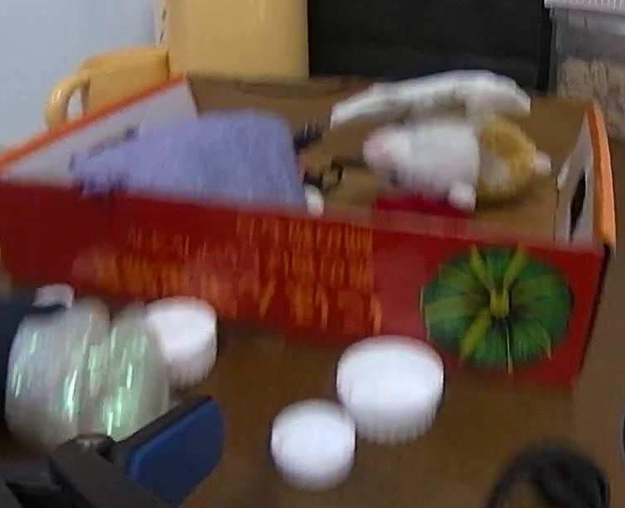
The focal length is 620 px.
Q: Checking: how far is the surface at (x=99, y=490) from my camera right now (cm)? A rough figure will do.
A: About 8 centimetres
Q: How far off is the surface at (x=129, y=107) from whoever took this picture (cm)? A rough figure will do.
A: About 43 centimetres
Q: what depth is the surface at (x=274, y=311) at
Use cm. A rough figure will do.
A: About 27 centimetres
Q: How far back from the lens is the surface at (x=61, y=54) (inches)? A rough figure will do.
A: About 39 inches
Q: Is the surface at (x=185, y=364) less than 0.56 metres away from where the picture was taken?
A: Yep
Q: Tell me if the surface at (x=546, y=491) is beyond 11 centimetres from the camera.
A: Yep
